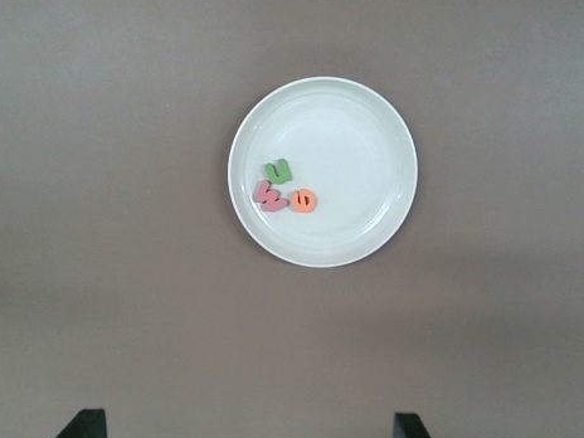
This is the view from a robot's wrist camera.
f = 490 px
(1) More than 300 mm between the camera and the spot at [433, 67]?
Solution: Yes.
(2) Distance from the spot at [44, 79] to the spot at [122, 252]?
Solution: 201 mm.
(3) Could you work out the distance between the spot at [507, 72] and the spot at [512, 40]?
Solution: 31 mm.
